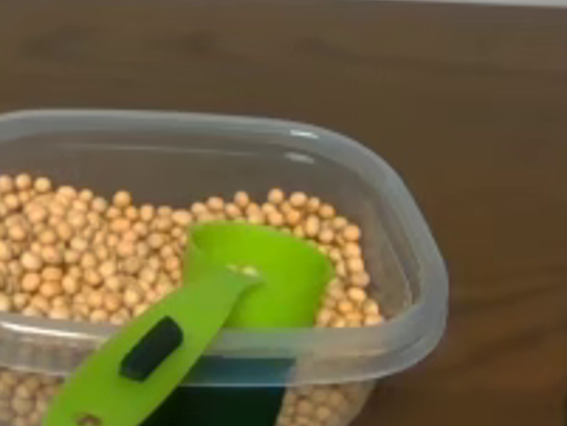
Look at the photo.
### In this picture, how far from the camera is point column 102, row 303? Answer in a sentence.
Seen from the camera, point column 102, row 303 lies at a depth of 29.0cm.

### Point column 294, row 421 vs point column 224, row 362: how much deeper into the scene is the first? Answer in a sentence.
Point column 294, row 421 is farther from the camera than point column 224, row 362 by 3.9cm.

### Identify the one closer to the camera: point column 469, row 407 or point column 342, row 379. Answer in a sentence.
Measured from the camera, the closer of point column 469, row 407 and point column 342, row 379 is point column 342, row 379.

